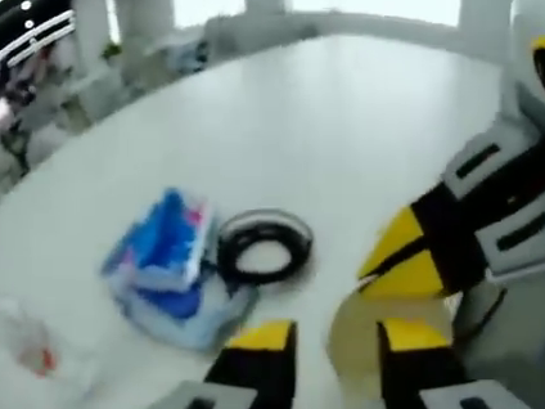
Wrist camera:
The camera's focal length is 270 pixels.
Which is farther out, pixel column 431, row 22 or pixel column 330, row 107?
pixel column 431, row 22
What's the z-distance of pixel column 226, row 251 from the camera? (in metres) Number only.
0.313
Depth estimate for pixel column 145, row 91, please. (in metres) Number only.
2.395
What's the depth to pixel column 341, row 53? (in metres) Number only.
1.181
